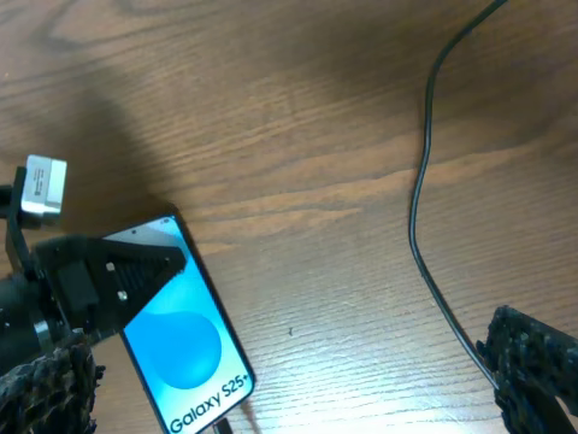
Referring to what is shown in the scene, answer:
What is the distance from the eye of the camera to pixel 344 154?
30.9 cm

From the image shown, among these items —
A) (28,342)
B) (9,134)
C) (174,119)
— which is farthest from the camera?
(9,134)

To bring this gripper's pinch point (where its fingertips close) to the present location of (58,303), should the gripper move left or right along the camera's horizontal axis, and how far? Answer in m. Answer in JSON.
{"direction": "left", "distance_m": 0.129}

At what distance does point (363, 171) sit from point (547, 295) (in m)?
0.155

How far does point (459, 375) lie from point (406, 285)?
73 millimetres

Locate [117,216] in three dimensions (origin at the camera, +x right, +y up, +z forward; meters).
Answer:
(-0.154, 0.001, 0.344)

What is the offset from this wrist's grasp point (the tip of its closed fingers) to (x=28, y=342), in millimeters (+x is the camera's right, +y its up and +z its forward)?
(-145, -37, 121)

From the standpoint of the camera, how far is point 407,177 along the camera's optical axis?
299 mm

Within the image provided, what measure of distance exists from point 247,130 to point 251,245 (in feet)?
0.312

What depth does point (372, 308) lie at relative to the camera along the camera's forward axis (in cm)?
29.8

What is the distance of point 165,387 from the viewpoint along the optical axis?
29.7 centimetres

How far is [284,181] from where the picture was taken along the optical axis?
0.317 meters

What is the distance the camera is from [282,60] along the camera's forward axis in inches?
12.71

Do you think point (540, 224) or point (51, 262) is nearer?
point (51, 262)

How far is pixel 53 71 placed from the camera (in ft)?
1.200

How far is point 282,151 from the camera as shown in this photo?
31.9 cm

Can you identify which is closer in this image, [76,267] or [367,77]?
[76,267]

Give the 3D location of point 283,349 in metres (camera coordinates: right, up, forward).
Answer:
(-0.004, -0.104, 0.309)

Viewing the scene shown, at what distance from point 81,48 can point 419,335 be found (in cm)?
39.0

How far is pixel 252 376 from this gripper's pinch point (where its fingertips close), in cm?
23.6

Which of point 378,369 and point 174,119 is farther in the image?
point 174,119

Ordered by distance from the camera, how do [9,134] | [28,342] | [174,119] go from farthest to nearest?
[9,134], [174,119], [28,342]

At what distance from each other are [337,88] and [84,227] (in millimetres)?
254

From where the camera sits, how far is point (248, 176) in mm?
323

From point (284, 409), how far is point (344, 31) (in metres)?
0.304

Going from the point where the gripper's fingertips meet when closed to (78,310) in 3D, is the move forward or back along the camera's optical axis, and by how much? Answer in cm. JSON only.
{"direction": "forward", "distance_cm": 12.9}

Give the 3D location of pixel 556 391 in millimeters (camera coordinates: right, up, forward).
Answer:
(48, -31, 71)
